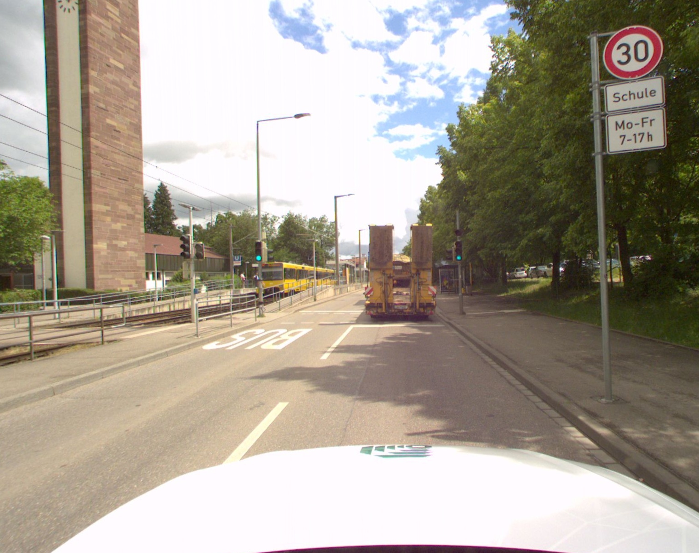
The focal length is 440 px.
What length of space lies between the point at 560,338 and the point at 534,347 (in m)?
1.39

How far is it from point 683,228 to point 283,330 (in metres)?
12.3

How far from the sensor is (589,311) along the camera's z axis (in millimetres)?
12772

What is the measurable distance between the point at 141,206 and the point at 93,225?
16.8 ft

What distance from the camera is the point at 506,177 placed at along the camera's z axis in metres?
16.9

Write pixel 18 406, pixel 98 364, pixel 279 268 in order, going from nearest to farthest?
pixel 18 406
pixel 98 364
pixel 279 268

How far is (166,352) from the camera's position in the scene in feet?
31.1

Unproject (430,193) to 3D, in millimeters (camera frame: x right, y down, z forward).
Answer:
(8939, -8851, 46918)

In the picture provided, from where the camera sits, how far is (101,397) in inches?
247

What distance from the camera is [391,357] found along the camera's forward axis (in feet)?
27.9

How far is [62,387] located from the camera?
261 inches

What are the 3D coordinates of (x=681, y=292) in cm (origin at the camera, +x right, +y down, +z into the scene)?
(1110, 52, 1371)

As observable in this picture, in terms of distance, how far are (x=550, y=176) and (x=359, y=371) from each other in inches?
359

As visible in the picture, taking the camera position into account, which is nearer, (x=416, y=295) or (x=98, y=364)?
(x=98, y=364)

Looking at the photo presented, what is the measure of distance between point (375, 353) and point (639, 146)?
5.85 meters

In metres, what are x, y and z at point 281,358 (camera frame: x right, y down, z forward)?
(-1.31, 1.62, 8.97)

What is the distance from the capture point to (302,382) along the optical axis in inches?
267

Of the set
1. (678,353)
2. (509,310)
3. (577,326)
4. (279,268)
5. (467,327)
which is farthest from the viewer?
(279,268)

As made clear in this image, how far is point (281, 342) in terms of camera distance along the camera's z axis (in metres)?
11.0

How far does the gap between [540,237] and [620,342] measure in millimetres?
8215

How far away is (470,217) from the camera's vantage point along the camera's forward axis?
2236cm

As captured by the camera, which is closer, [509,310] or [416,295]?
[416,295]

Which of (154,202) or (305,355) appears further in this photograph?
(154,202)
